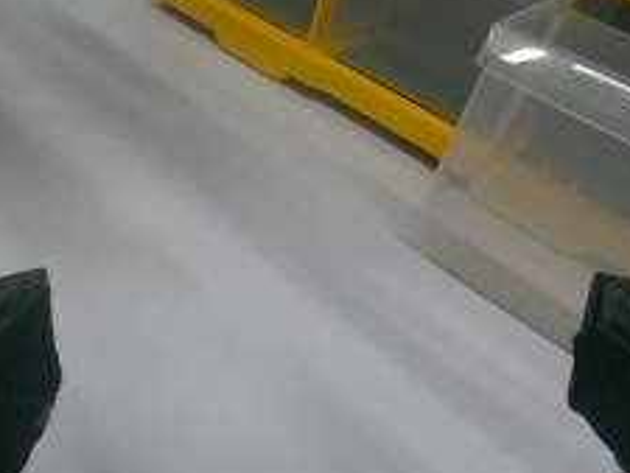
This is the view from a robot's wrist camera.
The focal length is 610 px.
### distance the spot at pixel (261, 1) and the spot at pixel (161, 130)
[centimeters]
12

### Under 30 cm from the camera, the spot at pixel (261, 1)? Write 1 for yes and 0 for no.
0

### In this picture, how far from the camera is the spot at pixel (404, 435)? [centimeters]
20

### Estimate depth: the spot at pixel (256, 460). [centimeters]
17

